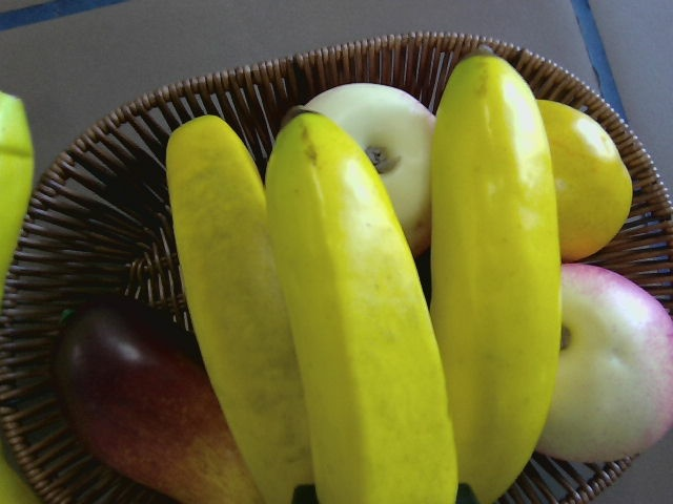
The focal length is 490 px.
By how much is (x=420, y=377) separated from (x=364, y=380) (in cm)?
1.4

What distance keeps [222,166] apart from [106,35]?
145 mm

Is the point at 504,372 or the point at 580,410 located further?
the point at 580,410

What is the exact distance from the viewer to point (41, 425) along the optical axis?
21.1cm

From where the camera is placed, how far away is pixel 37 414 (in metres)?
0.21

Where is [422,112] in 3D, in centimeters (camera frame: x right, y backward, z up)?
(3.3, -19.2, 5.4)

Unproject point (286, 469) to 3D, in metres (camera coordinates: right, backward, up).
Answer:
(-0.016, -0.152, -0.069)

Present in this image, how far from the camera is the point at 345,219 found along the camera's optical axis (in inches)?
4.62

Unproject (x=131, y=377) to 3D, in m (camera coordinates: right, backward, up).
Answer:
(-0.081, -0.191, -0.050)

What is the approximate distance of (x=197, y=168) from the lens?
0.606 feet

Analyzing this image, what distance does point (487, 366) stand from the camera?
0.15m

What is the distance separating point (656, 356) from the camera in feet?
0.57

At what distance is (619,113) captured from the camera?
276mm

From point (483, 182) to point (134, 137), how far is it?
160 mm

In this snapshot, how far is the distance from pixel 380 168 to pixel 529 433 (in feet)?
0.34

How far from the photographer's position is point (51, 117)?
0.26 meters

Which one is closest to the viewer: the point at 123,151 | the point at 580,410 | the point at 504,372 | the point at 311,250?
the point at 311,250

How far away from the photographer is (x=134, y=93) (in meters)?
0.26

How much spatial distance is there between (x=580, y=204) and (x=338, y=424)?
0.14 metres

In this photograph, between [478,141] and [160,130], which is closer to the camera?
[478,141]

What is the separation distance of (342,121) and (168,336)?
113 mm

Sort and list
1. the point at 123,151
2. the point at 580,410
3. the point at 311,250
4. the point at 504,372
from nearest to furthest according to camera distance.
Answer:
the point at 311,250
the point at 504,372
the point at 580,410
the point at 123,151
